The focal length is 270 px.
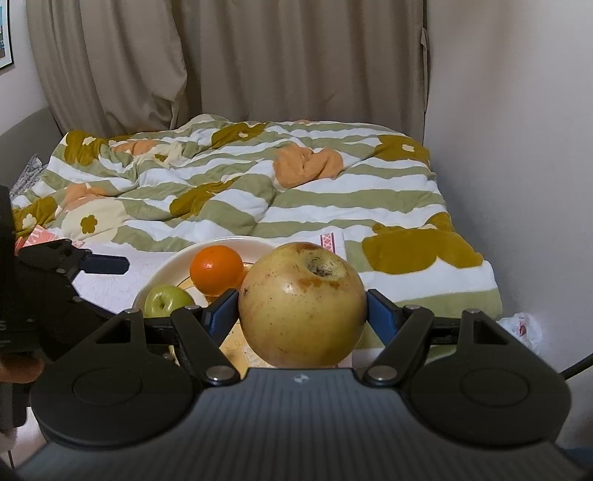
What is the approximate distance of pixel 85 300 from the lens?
0.14 m

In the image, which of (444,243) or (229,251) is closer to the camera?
(229,251)

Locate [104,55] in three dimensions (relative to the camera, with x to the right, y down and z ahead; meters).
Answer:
(-0.982, -0.867, 0.920)

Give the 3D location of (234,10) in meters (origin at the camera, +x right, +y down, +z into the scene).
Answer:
(-0.293, -0.979, 0.932)

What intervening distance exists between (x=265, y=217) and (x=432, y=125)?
0.82 m

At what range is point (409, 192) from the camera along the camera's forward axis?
0.70 metres

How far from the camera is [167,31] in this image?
2.899 ft

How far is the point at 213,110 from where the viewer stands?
1267mm

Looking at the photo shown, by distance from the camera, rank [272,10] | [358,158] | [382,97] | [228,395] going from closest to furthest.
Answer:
[228,395], [358,158], [272,10], [382,97]

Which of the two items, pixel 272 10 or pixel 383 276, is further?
pixel 272 10

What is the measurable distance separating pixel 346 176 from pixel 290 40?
0.74 metres

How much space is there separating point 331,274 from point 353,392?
70 mm

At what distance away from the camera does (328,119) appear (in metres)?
1.29

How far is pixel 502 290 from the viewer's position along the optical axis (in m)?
0.59

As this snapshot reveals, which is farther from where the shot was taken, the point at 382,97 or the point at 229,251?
the point at 382,97

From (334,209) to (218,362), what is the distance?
2.132 feet

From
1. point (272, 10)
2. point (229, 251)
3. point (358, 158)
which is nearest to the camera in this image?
point (229, 251)

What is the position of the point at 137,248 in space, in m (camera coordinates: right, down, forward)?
(-0.416, 0.052, 0.620)

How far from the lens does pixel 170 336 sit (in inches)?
3.28

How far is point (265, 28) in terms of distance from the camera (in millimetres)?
993

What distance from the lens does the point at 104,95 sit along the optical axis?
3.479 feet

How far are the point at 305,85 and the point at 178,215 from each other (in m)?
0.85

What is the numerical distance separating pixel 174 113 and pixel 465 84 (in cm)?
123.9
